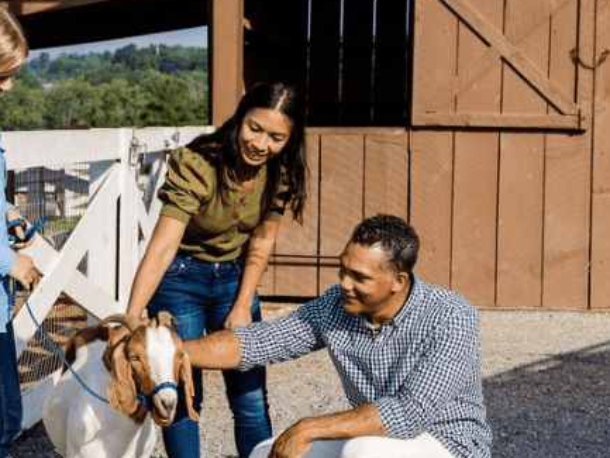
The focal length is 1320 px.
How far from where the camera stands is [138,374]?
377 centimetres

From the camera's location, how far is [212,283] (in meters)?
4.49

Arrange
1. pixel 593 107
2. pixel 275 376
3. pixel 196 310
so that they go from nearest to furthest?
pixel 196 310 < pixel 275 376 < pixel 593 107

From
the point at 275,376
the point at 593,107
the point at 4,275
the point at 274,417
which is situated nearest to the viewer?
the point at 4,275

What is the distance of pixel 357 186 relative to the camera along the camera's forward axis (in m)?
9.83

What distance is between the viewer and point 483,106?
9806 millimetres

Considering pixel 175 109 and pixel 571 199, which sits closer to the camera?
pixel 571 199

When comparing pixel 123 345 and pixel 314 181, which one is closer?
pixel 123 345

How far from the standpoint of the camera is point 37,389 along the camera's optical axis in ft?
19.7

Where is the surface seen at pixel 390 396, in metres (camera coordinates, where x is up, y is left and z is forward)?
(-0.53, -0.27, 4.20)

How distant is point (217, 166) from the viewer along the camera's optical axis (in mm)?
4391

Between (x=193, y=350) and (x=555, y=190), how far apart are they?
6077mm

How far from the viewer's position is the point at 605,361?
318 inches

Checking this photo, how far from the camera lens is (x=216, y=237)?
4.44 metres

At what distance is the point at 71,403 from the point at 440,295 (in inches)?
47.6

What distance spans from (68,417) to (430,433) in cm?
114

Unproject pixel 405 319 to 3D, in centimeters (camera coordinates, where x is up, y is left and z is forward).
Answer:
(-28, -31, 415)

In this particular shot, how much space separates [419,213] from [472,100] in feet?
3.00

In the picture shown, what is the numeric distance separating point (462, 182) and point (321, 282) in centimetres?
127

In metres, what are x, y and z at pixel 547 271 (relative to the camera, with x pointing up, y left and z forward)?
(-0.31, -1.77, 9.88)

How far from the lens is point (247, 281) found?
4509 millimetres

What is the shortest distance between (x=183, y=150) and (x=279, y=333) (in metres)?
0.69

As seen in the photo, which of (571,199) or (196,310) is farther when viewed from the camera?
(571,199)
